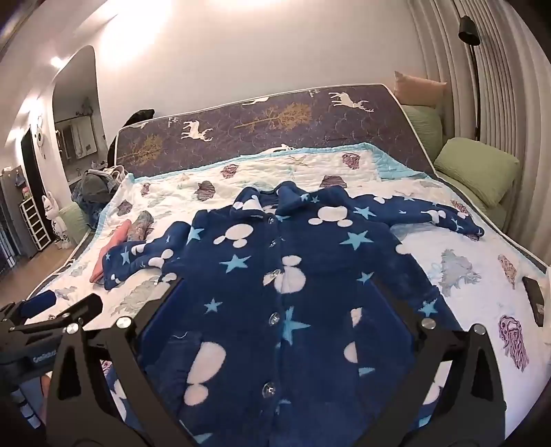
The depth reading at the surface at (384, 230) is 32.8 centimeters.
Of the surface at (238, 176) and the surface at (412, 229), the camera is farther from the surface at (238, 176).
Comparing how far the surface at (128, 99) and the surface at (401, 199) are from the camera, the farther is the surface at (128, 99).
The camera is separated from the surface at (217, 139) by 122.6 centimeters.
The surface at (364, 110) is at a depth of 100.6 centimeters.
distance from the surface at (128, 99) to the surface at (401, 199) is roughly 209.5 centimeters
